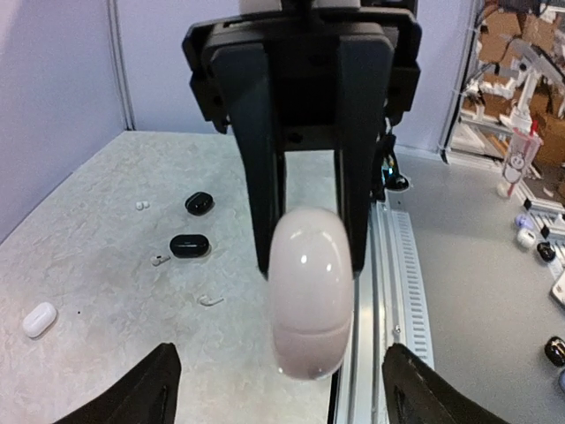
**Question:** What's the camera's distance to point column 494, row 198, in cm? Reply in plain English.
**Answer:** Looking through the camera, point column 494, row 198 is about 64.1 cm away.

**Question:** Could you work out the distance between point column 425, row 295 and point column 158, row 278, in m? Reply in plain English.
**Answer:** Point column 425, row 295 and point column 158, row 278 sit about 0.422 m from each other.

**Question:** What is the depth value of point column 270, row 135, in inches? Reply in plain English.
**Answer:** Along the camera's viewing axis, point column 270, row 135 is 3.7 in out.

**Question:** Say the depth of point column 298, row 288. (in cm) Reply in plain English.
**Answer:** The camera is separated from point column 298, row 288 by 6.2 cm.

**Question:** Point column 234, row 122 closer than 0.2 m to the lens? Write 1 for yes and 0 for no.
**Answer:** 1

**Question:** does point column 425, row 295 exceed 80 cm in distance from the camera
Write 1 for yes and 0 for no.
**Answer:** 0

